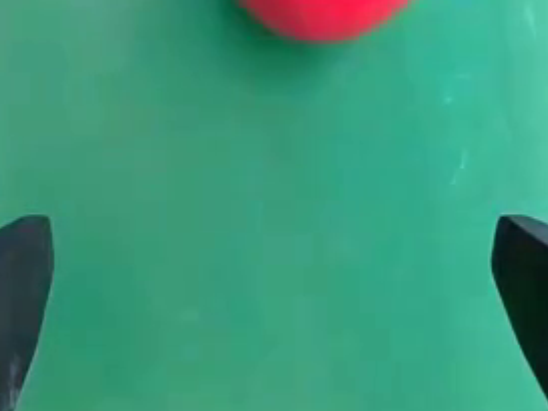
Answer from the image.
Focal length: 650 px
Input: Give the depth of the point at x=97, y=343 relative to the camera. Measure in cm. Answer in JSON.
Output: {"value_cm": 22.2}
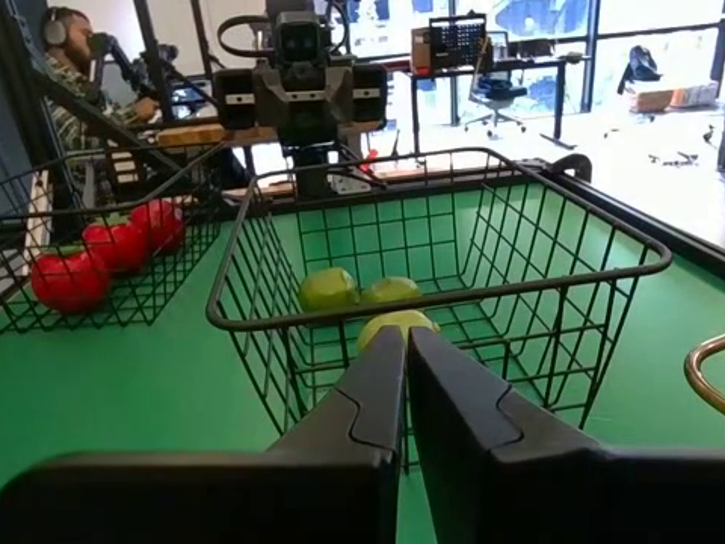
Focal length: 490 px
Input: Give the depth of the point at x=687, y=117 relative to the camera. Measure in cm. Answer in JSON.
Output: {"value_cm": 397.9}
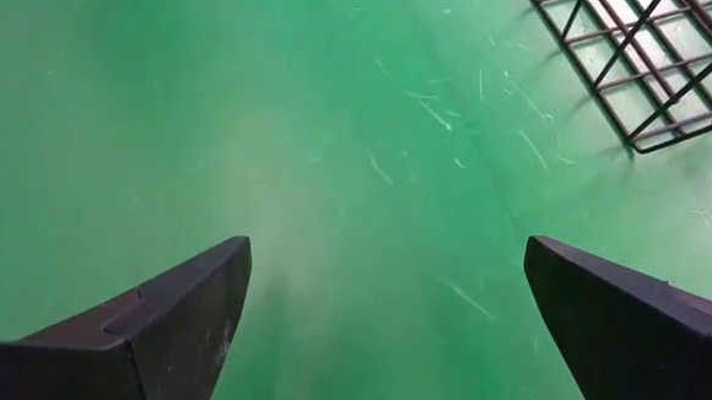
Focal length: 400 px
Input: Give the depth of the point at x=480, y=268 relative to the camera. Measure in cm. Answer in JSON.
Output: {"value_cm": 15.5}
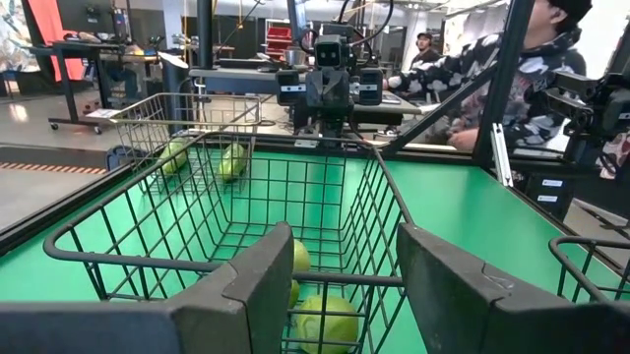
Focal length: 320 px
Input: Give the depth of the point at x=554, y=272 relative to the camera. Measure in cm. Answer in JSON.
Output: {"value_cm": 37.7}
